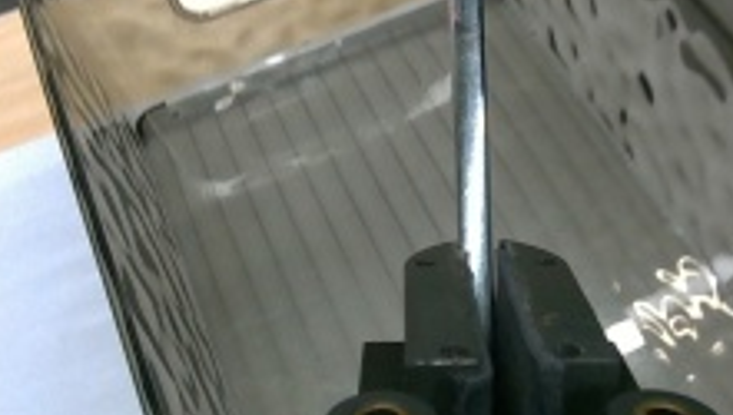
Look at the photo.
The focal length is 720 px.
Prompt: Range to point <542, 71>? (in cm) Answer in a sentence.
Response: The distance between the lens and point <542, 71> is 25.8cm.

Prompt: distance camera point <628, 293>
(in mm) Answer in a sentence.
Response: From the lens, point <628, 293> is about 213mm away.

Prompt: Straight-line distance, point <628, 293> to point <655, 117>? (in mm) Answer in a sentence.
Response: The distance from point <628, 293> to point <655, 117> is 54mm.

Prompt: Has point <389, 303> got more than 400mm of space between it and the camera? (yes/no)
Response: No.

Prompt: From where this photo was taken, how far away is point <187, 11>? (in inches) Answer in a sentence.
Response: The range from the camera to point <187, 11> is 9.7in.

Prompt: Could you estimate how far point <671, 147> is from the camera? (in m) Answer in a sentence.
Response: The camera is separated from point <671, 147> by 0.208m.

